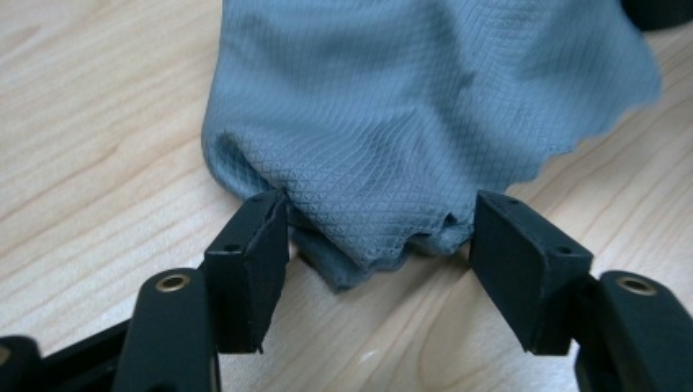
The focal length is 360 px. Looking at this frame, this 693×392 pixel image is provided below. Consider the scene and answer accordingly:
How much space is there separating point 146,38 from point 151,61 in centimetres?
1.7

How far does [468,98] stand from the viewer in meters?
0.103

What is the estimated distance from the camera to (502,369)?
0.308 feet

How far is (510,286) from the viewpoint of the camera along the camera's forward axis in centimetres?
7.5

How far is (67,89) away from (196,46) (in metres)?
0.056

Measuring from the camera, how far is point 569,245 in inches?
2.60

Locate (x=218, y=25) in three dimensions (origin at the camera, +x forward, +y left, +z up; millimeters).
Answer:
(167, 61, 81)

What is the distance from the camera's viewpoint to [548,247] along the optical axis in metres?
0.065

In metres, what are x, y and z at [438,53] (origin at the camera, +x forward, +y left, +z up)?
(0.112, -0.029, 0.046)

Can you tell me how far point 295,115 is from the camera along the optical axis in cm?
11.2

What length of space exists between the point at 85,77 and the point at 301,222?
5.12 inches

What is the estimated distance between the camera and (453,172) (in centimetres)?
10.1

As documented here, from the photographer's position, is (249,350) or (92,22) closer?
(249,350)

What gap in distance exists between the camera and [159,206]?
0.120 m

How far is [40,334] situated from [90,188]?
48mm

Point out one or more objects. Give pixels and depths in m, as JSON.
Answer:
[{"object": "cloth", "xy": [409, 106], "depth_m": 0.113}]

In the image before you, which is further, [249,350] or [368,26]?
[368,26]

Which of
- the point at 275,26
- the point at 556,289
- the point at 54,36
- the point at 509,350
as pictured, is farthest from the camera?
the point at 54,36
